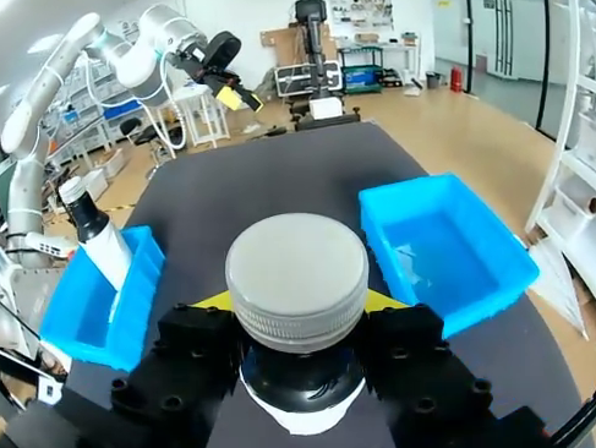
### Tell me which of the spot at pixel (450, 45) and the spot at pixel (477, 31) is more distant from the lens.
The spot at pixel (450, 45).

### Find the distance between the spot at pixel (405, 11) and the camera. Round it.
310 cm.

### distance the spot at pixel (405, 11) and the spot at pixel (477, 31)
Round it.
140 cm.

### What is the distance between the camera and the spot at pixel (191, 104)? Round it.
262 cm.

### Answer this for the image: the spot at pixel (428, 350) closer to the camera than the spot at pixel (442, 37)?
Yes.

